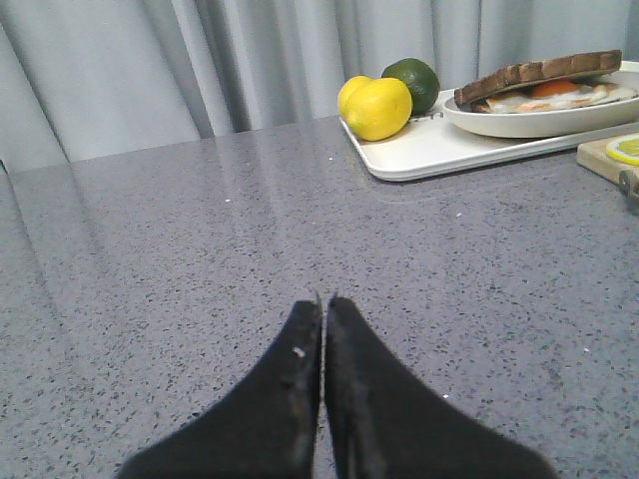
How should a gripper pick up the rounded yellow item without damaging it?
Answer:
Grip its sides gently
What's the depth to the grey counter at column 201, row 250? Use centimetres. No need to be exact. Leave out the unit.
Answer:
36
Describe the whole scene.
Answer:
A speckled grey counter fills most of the view, with a pale panelled wall behind it. Towards the back right, a yellow item and a dark green one sit by a white board or tray, next to a white dish holding food with a brown, bread-like top. Part of a wooden board with something yellow on it shows at the right edge, and a blurry dark shape is at the bottom.
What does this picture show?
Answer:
It shows a speckled grey countertop with a white tray, some produce and a plate of food towards the back.
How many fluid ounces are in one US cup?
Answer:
8 fluid ounces
